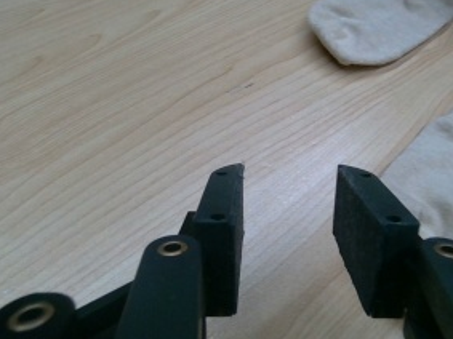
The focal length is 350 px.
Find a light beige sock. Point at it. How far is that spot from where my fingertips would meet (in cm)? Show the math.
Where the fingertips would meet: at (285, 197), depth ≈ 11.4 cm
Light beige sock: at (372, 21), depth ≈ 26.0 cm
Forward = object depth - fingertip depth = 26.0 - 11.4 = 14.6 cm
Right of the fingertips ≈ 7.7 cm
Down from the fingertips ≈ -12.3 cm
Straight-line distance = √(forward² + right² + down²) = √(14.6² + 7.7² + (-12.3)²) = 20.6 cm
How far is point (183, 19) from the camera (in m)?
0.263
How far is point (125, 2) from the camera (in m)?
0.278
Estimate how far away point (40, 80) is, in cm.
22.1
